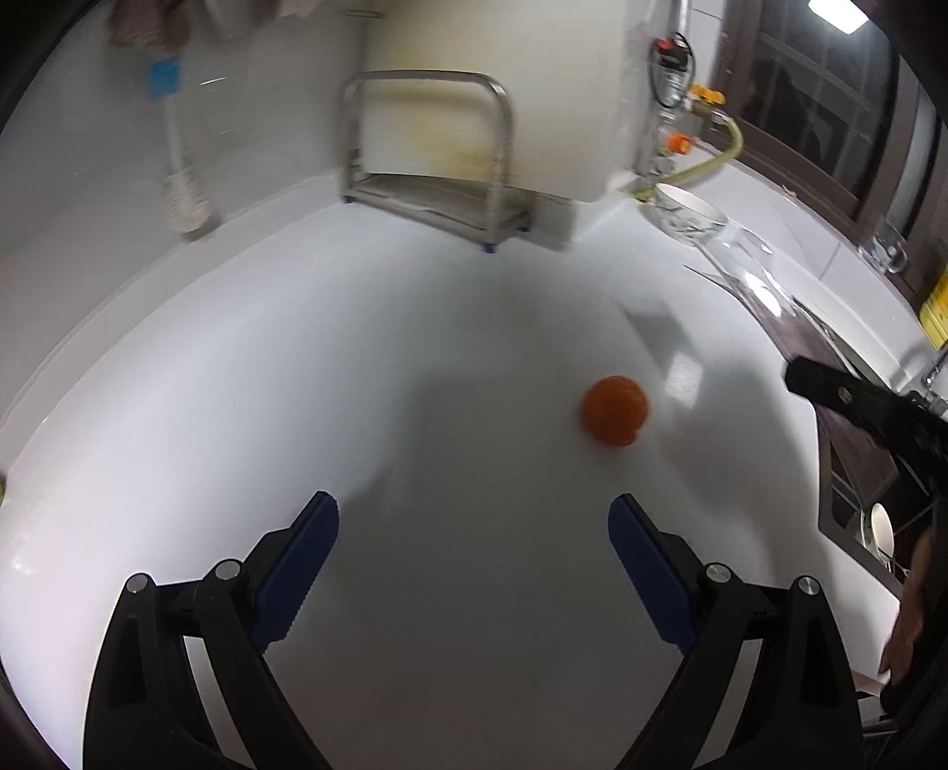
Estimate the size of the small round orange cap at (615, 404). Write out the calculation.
True span ≈ 4.2 cm
Endpoints: (596, 442), (630, 378)
Apparent span = √((630 − 596)² + (442 − 378)²) = 72 px
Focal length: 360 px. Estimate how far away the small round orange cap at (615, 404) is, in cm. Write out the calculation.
Distance = focal length × true span ÷ apparent span = 360 × 4.2 ÷ 72 = 21.0 cm
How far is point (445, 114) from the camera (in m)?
0.251
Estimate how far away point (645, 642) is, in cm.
13.3
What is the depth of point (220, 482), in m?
0.161
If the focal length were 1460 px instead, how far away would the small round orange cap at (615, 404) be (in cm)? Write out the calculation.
Distance = focal length × true span ÷ apparent span = 1460 × 4.2 ÷ 72 = 85.2 cm
